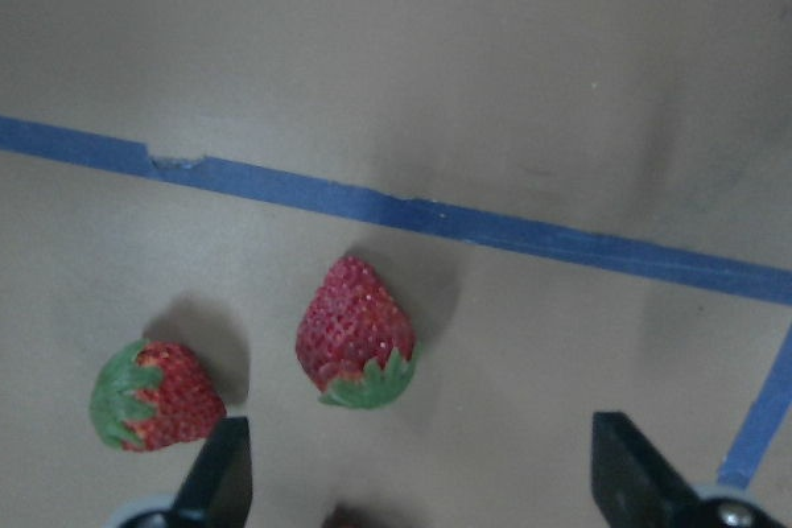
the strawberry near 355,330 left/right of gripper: Left
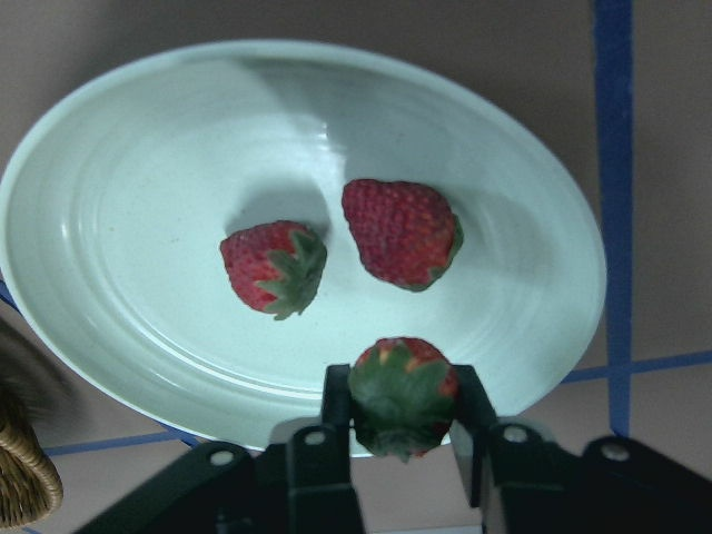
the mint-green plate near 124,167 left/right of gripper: Left
